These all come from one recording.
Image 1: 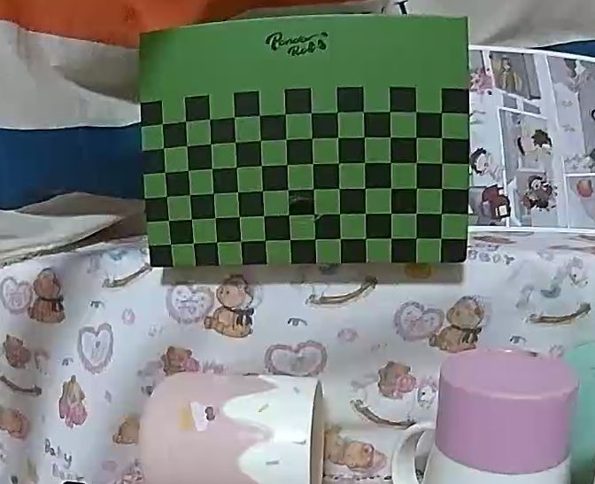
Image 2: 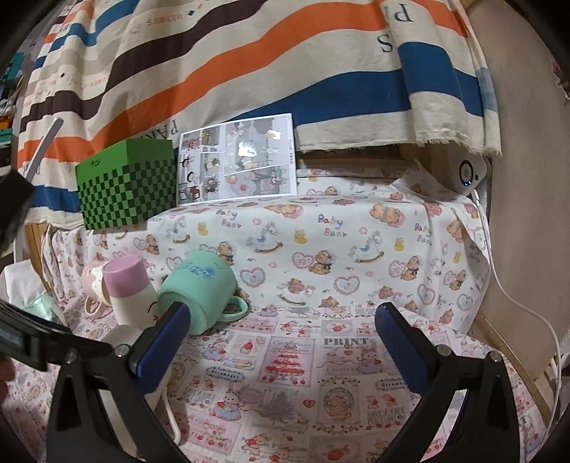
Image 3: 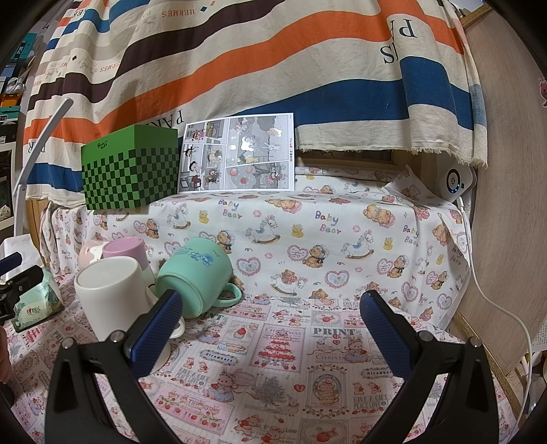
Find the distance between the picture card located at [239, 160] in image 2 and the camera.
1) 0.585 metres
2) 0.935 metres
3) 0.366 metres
3) 0.366 metres
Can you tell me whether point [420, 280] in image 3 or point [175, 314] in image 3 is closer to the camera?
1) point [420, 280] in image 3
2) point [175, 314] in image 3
2) point [175, 314] in image 3
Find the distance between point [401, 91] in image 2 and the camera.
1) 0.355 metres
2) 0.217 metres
2) 0.217 metres
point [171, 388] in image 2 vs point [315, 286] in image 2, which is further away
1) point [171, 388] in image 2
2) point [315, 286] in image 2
2) point [315, 286] in image 2
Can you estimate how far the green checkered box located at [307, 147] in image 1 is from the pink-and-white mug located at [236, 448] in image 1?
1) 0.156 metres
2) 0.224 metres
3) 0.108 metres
1) 0.156 metres
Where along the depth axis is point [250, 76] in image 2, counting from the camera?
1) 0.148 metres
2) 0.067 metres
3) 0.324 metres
3) 0.324 metres
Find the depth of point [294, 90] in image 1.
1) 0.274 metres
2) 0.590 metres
1) 0.274 metres
